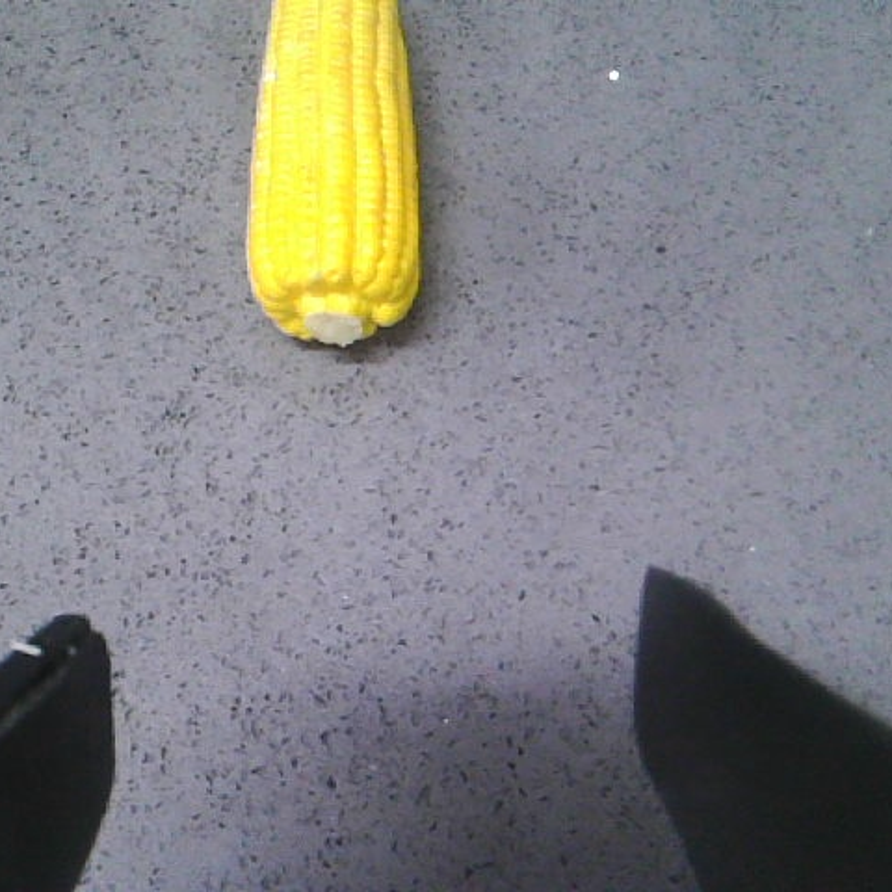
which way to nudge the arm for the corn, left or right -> left
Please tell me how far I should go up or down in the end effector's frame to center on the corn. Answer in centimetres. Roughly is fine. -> up by 4 centimetres
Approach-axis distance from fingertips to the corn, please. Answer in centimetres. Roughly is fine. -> 16 centimetres
